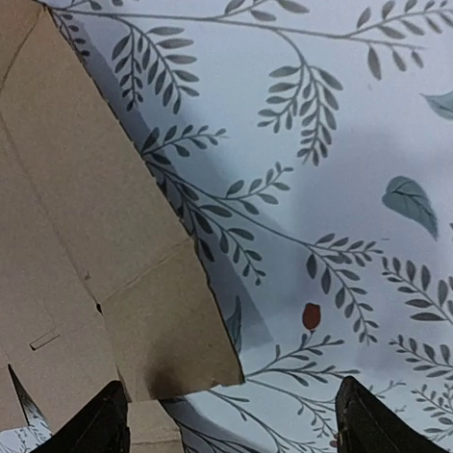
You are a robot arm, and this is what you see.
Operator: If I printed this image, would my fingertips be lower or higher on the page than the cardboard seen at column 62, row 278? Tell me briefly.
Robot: The fingertips are lower in the image.
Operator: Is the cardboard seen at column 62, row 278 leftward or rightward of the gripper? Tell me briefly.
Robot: Left, I think.
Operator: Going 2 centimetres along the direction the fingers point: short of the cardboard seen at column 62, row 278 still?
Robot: Yes.
